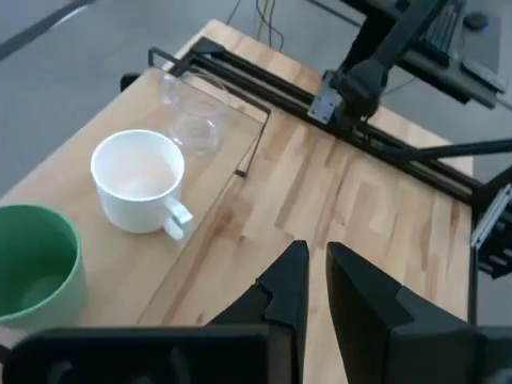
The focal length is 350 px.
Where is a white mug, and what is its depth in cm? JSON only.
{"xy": [138, 159], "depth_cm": 36.3}
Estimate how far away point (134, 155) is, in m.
0.36
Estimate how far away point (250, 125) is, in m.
0.53
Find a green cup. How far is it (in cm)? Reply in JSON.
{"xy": [14, 287], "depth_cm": 30.6}
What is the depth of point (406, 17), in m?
0.62
